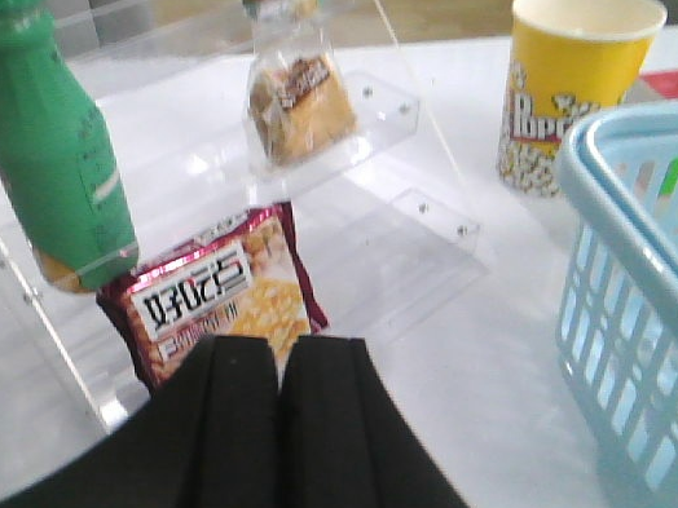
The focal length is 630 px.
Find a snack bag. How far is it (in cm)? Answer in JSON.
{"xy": [237, 279], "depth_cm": 41.4}
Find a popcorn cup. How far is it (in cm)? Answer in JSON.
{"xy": [594, 71], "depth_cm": 51.3}
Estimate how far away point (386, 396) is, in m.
0.097
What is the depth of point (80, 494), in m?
0.070
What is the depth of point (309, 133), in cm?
48.0
